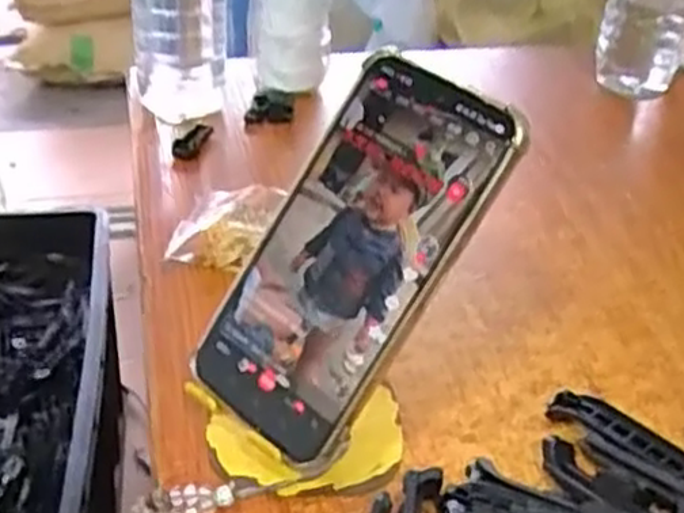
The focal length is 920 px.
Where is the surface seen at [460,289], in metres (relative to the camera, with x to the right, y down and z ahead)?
(0.070, 0.020, 0.548)

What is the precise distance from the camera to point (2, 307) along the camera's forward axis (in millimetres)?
1050

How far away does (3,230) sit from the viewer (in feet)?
3.648

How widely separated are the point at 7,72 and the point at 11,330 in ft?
4.022

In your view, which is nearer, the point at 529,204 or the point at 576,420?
the point at 576,420

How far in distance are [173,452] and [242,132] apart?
0.330 meters

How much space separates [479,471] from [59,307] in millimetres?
741

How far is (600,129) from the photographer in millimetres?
763

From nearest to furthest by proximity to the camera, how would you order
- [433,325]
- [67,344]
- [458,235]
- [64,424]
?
[458,235]
[433,325]
[64,424]
[67,344]

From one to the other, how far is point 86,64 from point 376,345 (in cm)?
186.8

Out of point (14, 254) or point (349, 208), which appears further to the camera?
point (14, 254)

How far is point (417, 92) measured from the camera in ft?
1.276

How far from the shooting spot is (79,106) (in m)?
2.040

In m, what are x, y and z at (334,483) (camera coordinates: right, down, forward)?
(-0.003, 0.102, 0.411)

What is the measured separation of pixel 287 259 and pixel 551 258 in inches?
9.42

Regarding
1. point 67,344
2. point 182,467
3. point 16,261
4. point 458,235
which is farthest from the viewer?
point 16,261

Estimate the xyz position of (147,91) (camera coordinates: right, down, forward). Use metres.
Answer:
(-0.157, -0.133, 0.738)

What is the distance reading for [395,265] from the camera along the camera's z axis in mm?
377

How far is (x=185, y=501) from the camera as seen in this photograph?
388 millimetres

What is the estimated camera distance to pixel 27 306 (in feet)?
3.457

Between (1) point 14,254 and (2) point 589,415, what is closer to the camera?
(2) point 589,415

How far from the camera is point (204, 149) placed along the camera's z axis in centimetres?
69.0

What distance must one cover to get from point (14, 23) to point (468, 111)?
6.890ft
